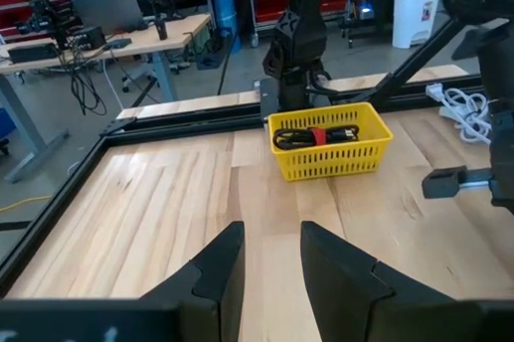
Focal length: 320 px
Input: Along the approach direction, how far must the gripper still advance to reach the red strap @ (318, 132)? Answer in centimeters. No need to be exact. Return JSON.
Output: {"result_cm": 33}
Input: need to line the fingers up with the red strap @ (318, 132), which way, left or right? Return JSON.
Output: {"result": "right"}
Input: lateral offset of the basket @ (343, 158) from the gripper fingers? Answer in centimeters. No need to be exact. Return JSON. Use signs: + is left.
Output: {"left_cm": -12}
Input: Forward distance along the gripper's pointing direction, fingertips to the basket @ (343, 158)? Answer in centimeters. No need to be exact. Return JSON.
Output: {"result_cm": 31}
